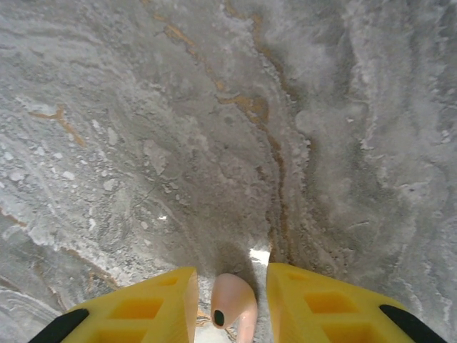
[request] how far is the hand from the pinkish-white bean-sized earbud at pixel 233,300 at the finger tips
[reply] Roughly 7 mm.
